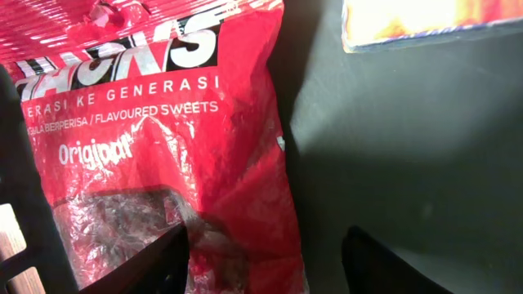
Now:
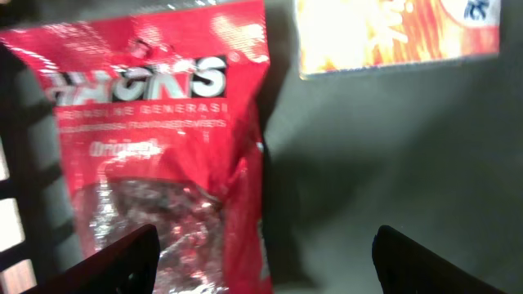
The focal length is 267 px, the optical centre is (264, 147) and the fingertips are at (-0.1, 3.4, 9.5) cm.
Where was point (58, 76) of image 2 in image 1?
[25, 65]
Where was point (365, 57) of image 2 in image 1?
[464, 9]
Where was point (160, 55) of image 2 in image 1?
[132, 19]
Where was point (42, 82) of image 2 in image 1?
[12, 75]
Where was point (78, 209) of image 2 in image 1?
[59, 227]
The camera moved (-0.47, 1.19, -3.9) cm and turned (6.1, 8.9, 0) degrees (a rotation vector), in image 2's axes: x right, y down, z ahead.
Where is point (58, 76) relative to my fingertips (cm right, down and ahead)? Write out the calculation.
Match in image 1: (25, 65)
Lens distortion: small
Without the rotation = (25, 65) rotated by (-6.1, -8.9, 0) degrees = (-53, 84)
Parallax in x = -53 − 58 = -111 px
Pixels from centre = -53 − 264 = -317 px
Depth = (focal length × move right − pixels from centre × move ahead) ÷ parallax = (267 × (-0.47) − (-317) × (-3.9)) ÷ (-111) = (-125.49 − 1236.3) ÷ (-111) = -1361.79 ÷ (-111) = 12.3 cm
Right of the camera = (x − centre x) × depth ÷ focal length = (58 − 264) × 12.3 ÷ 267 = -9.5 cm
Down from the camera = (y − centre y) × depth ÷ focal length = (76 − 147) × 12.3 ÷ 267 = -3.3 cm
From the fingertips = (right, down, depth) − fingertips = (-9.5, -3.3, 12.3) − (-0.1, 3.4, 9.5) = (-9.4, -6.7, 2.8) cm
Would the fingertips close on that exact spot? no
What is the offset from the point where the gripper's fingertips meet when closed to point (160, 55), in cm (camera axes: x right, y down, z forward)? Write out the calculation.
Match in image 1: (132, 19)
Lens distortion: small
Without the rotation = (132, 19) rotated by (-6.1, -8.9, 0) degrees = (83, 42)
Parallax in x = 83 − 160 = -77 px
Pixels from centre = 83 − 264 = -181 px
Depth = (focal length × move right − pixels from centre × move ahead) ÷ parallax = (267 × (-0.47) − (-181) × (-3.9)) ÷ (-77) = (-125.49 − 705.9) ÷ (-77) = -831.39 ÷ (-77) = 10.8 cm
Right of the camera = (x − centre x) × depth ÷ focal length = (160 − 264) × 10.8 ÷ 267 = -4.2 cm
Down from the camera = (y − centre y) × depth ÷ focal length = (55 − 147) × 10.8 ÷ 267 = -3.7 cm
From the fingertips = (right, down, depth) − fingertips = (-4.2, -3.7, 10.8) − (-0.1, 3.4, 9.5) = (-4.1, -7.1, 1.3) cm
Would the fingertips close on that exact spot? no
